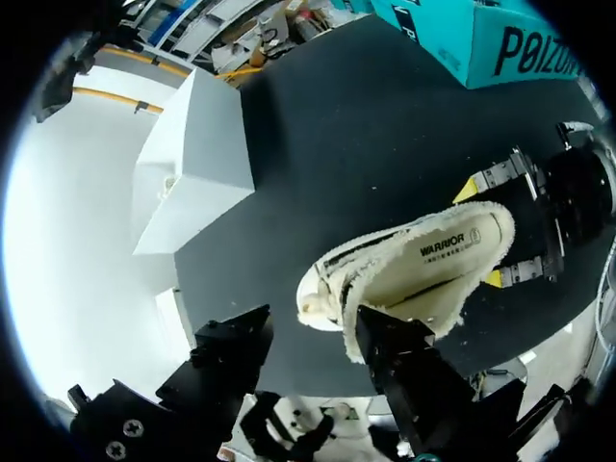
Find the distance between the shoe near (x=414, y=270) and the camera. Reply in plain English.
=> It's about 0.198 metres away.
what depth is the point at (x=474, y=228) at
Reply in plain English.
=> 0.165 metres, roughly.
Give me the range from the camera to the point at (x=338, y=339). Reply in plain English.
=> Approximately 0.262 metres.
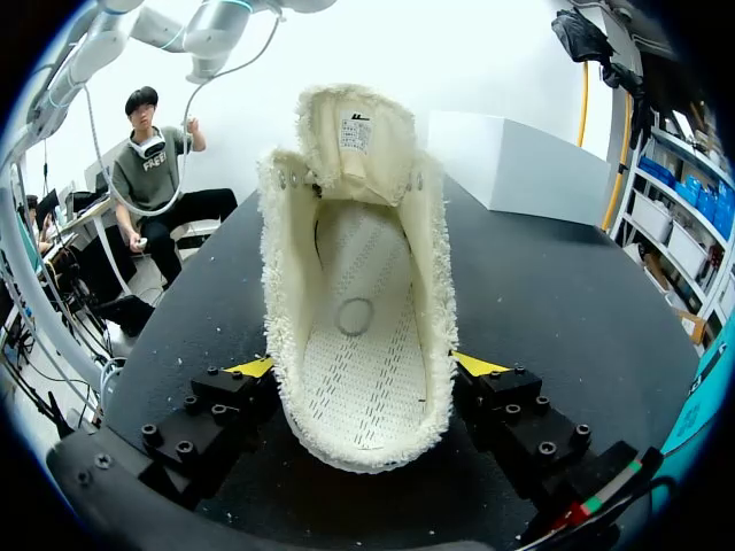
Find the distance between the point at (x=474, y=374) and the camera. Reply in plain English.
=> It's about 0.078 metres away.
what depth is the shoe near (x=357, y=323) at
Reply in plain English.
=> 0.140 metres, roughly.
Give me the range from the camera to the point at (x=392, y=462). Reply in plain English.
=> Approximately 0.064 metres.
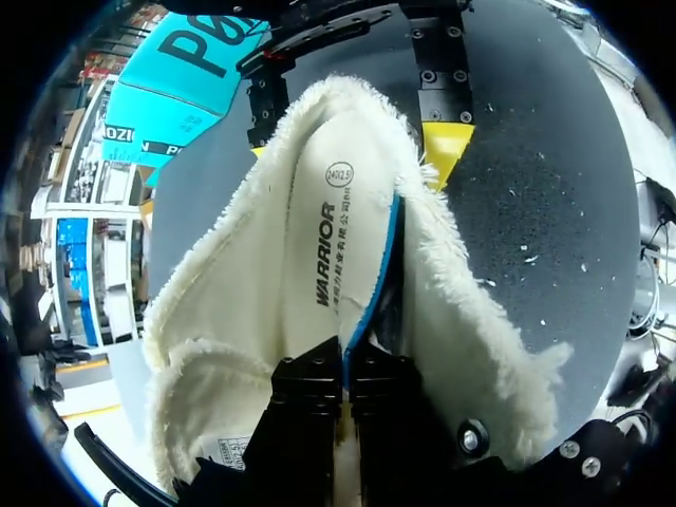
Find the distance between the insole near (x=318, y=211) and the camera. Reply in plain English.
=> It's about 0.097 metres away.
what depth is the point at (x=509, y=191) at
Reply in plain English.
=> 0.087 metres, roughly.
Give me the range from the camera to the point at (x=413, y=217). Reply in plain English.
=> Approximately 0.072 metres.
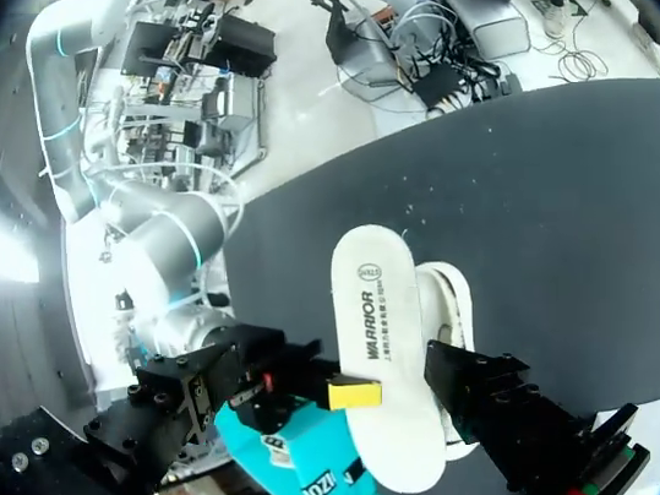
Find the distance between the white insole near (x=378, y=360) and the camera. Reply in plain English.
=> It's about 0.172 metres away.
what depth is the point at (x=163, y=202) at
Reply in plain English.
=> 0.319 metres, roughly.
Give me the range from the camera to the point at (x=527, y=289). Reply in plain English.
=> Approximately 0.212 metres.
